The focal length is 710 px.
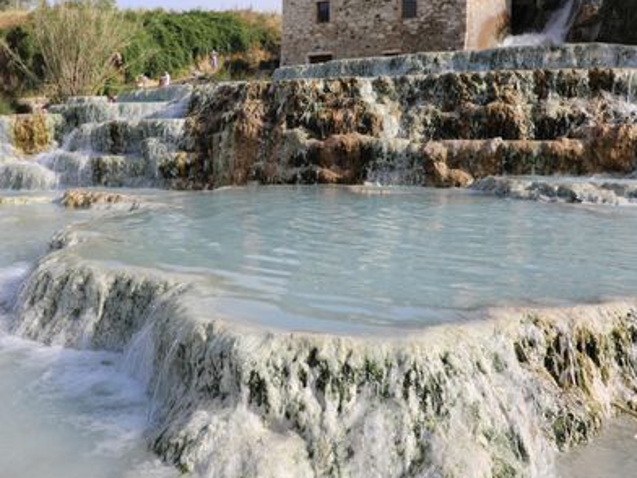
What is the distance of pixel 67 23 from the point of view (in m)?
20.3

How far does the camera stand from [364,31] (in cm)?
2131

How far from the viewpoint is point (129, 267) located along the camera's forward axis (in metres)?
4.76

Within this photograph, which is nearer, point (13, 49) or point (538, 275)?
point (538, 275)

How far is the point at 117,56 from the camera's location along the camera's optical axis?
80.7 feet

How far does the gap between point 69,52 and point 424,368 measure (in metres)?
20.1

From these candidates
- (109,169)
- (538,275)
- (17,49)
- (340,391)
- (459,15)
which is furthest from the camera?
(17,49)

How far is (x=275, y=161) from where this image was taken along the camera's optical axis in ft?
41.3

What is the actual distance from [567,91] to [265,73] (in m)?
14.2

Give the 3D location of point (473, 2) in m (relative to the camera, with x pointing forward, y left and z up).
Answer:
(20.09, -4.25, 6.53)

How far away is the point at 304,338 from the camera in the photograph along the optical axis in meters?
3.18

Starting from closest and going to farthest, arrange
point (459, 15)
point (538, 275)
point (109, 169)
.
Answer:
point (538, 275), point (109, 169), point (459, 15)

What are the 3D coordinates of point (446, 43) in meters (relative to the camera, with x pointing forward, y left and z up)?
(20.20, -3.53, 5.46)

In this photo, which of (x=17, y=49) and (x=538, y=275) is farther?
(x=17, y=49)

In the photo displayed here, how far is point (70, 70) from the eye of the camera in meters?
20.6

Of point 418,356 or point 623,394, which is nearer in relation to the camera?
point 418,356

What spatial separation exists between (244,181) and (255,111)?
141 cm

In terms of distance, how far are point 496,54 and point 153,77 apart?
15.3 metres

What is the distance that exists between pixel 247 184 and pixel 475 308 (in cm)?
905

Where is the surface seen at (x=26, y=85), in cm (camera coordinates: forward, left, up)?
(2503, 1063, 561)

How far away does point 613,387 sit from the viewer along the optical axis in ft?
12.4

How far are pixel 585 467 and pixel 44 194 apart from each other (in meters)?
10.7

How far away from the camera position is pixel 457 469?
113 inches
